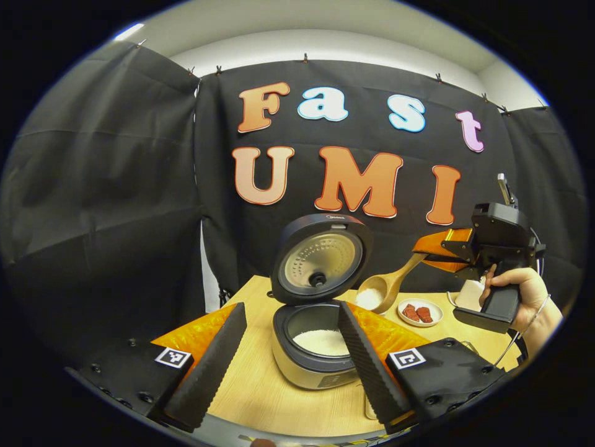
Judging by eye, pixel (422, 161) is 709 mm from the camera.
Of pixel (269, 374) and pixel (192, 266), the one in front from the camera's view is pixel (269, 374).
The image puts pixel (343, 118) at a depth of 758 mm.
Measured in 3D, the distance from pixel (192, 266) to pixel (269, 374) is 807 mm.
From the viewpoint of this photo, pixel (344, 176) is 789 mm away.
